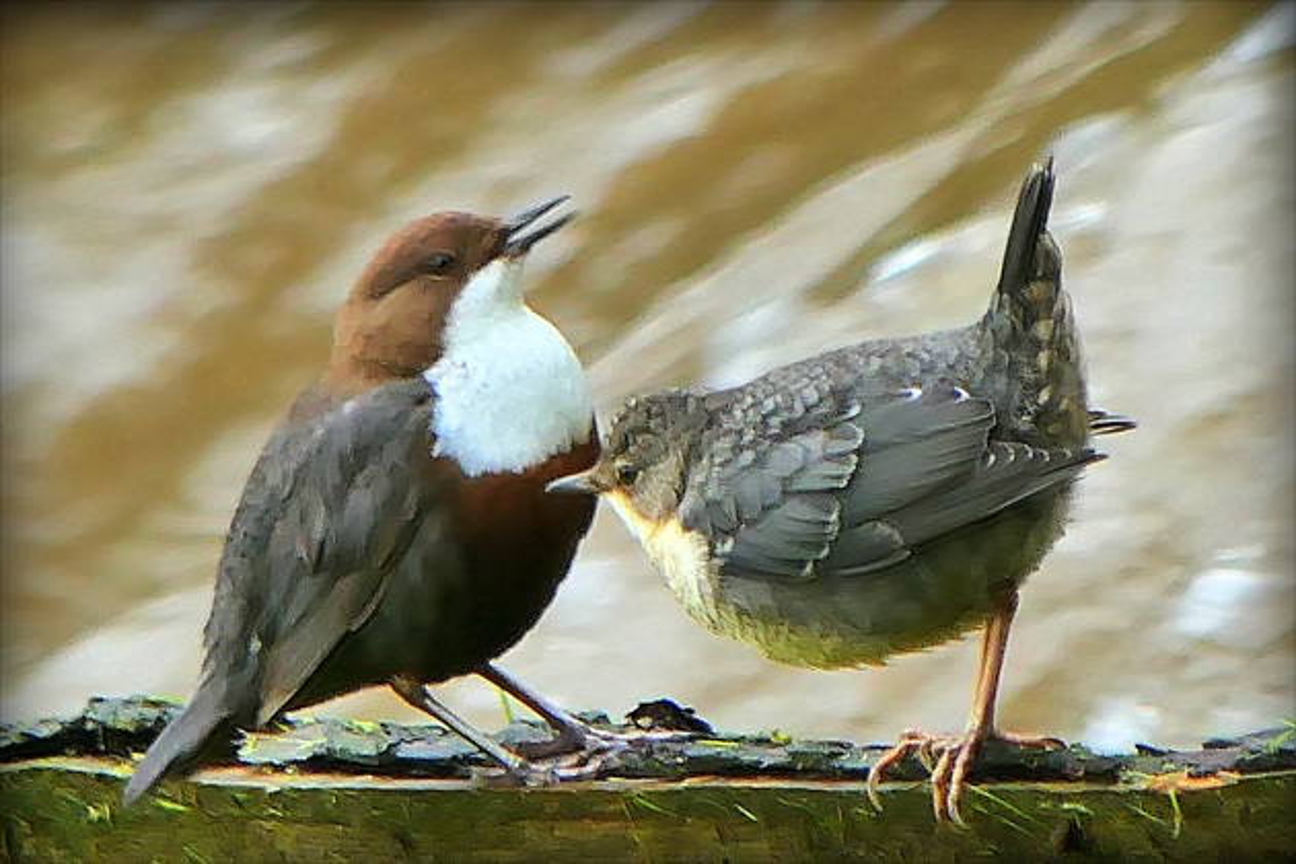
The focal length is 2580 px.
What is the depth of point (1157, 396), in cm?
68.3
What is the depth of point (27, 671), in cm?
70.5
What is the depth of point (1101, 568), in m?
0.69
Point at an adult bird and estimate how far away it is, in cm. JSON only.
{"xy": [404, 500], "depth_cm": 58.6}
